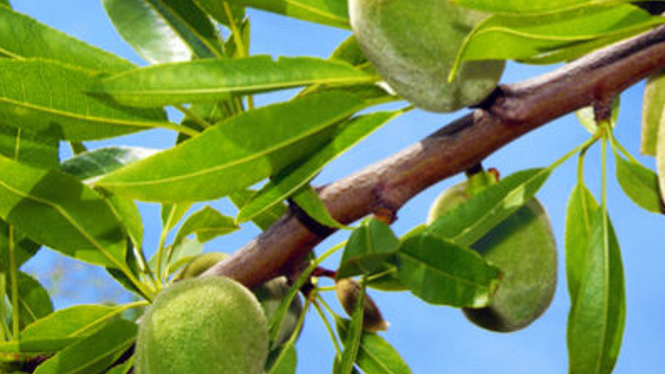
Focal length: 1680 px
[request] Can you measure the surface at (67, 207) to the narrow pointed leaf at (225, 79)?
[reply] Around 6.0 centimetres
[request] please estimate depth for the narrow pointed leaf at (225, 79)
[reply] Around 32.1 centimetres
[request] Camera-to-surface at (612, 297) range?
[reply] Around 36.0 centimetres
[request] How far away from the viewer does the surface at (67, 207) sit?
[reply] Around 35.7 centimetres
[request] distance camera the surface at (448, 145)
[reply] Around 33.9 centimetres
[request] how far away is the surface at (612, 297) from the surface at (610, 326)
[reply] Around 0.6 centimetres
